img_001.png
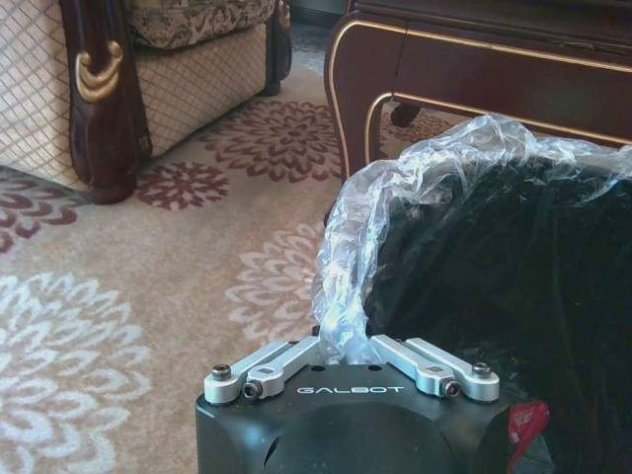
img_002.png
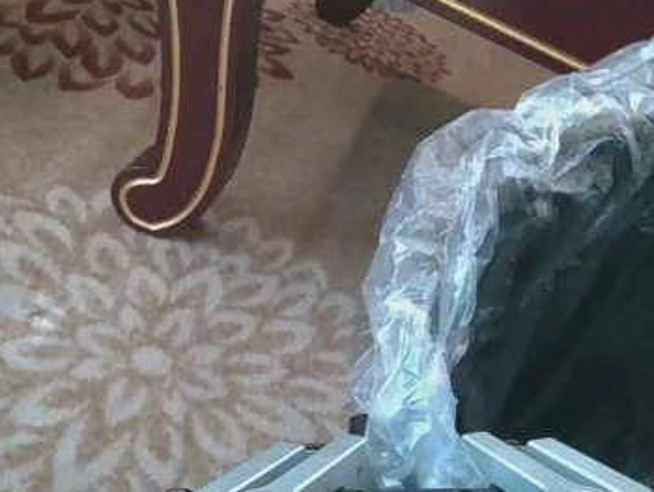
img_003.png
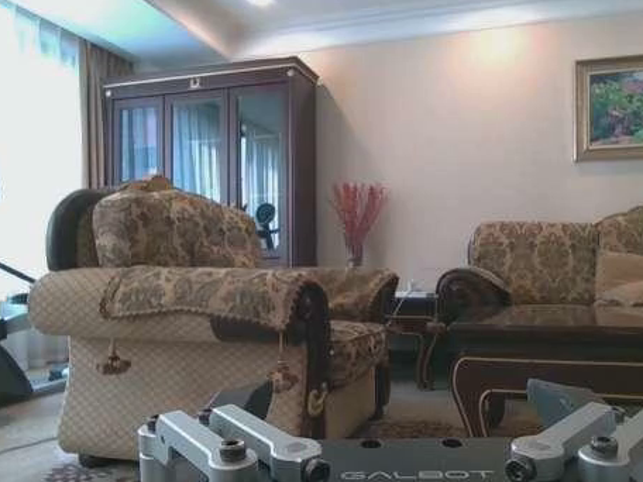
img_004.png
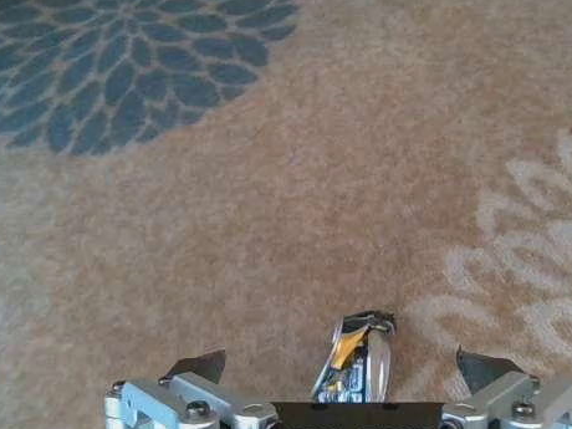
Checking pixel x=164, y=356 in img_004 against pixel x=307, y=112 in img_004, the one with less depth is pixel x=164, y=356 in img_004.
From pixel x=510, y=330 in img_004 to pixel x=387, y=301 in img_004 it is eight centimetres.
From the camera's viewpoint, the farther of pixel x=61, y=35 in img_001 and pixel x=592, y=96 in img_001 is pixel x=61, y=35 in img_001.
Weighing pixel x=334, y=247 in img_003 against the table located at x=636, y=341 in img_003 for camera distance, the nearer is the table located at x=636, y=341 in img_003.
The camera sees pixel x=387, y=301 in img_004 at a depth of thirty-two centimetres.
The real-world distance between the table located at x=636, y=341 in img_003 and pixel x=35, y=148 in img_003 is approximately three hundred eighty-five centimetres.
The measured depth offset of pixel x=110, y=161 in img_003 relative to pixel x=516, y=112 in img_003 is sixty-seven centimetres.
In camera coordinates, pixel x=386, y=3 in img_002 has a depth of one hundred forty-six centimetres.
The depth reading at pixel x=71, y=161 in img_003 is four hundred nineteen centimetres.
